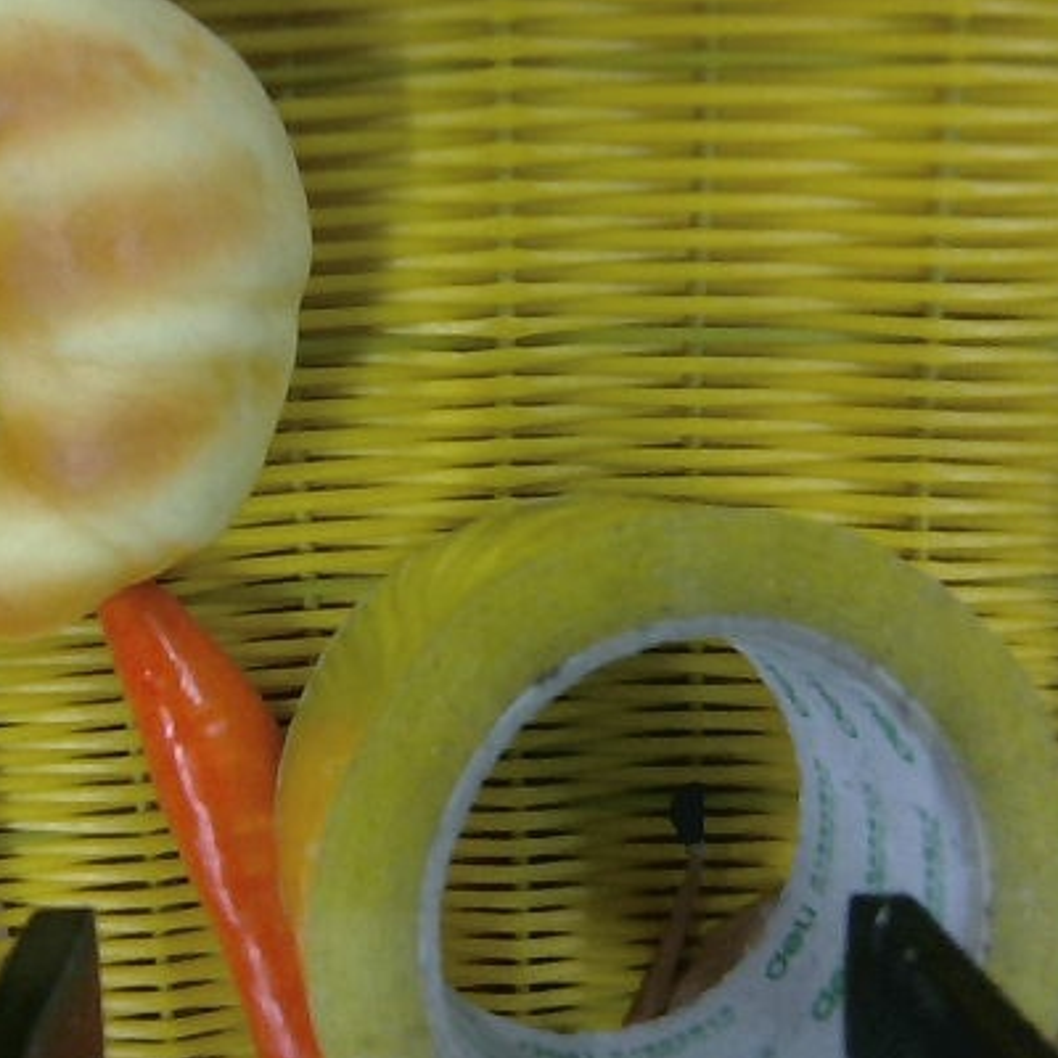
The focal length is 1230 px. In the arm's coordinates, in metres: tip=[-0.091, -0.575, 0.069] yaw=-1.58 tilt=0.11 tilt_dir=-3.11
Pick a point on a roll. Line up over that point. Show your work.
Roll: pixel (935, 794)
Where the gripper would land: (464, 930)
Error right in the image ~ 0.070 m
Error up in the image ~ 0.008 m
Image right, in the arm's axes = (cos(yaw), sin(yaw)) = (cos(-1.58), sin(-1.58)) = (-0.009, -1.000)
Image up, in the arm's axes = (-sin(yaw), cos(yaw)) = (1.000, -0.009)
Move = error right * image right + error up * image up = 0.070 * (-0.009, -1.000) + 0.008 * (1.000, -0.009) = (0.007, -0.070) m
New position = tip + move = (-0.091, -0.575) + (0.007, -0.070) = (-0.084, -0.645) m
Length of the move = sqrt(0.007**2 + (-0.070)**2) = 0.070 m
Already lined up (within 0.02 m)? 0.070 >= 0.02, so no
